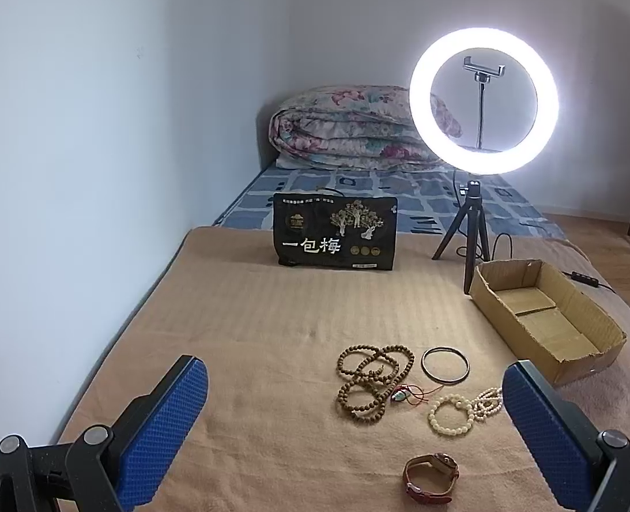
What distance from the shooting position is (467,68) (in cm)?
48.9

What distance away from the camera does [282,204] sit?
26.14 inches

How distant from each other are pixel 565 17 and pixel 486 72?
1.655 meters

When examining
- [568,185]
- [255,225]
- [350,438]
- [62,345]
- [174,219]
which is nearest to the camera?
[350,438]

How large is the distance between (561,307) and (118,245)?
786 millimetres

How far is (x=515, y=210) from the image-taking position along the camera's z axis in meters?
1.015

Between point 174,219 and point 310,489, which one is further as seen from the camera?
point 174,219

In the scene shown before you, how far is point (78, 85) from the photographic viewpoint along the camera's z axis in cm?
38.5

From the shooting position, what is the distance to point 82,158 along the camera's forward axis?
16.91 inches

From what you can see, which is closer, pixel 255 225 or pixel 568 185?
pixel 255 225

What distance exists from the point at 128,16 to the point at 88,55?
0.128 meters

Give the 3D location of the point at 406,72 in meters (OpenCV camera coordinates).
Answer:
(0.438, -0.928, 1.575)

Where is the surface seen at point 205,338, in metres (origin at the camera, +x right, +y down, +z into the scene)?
(-0.170, 0.126, 0.519)

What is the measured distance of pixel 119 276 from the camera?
54.6 cm

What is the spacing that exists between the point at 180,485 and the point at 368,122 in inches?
50.09

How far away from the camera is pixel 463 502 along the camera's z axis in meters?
0.277

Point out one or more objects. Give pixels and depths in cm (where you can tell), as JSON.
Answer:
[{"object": "white bead bracelet", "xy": [452, 415]}, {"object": "dark bangle", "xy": [444, 366]}, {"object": "lit ring light", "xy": [483, 104]}, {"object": "folded quilt", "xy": [351, 132], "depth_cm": 130.1}, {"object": "tan blanket", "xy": [259, 334], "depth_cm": 52.9}, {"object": "black printed bag", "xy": [335, 240], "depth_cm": 67.5}]

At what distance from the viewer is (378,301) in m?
0.598
